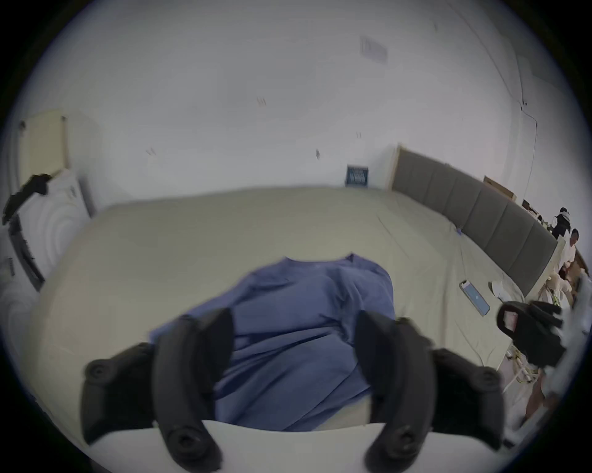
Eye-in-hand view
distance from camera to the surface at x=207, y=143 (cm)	76.2
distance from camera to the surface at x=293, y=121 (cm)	82.0
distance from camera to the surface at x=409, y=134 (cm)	100.2
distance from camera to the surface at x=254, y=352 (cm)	23.3
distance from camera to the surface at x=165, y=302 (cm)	29.5
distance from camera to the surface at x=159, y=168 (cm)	73.9
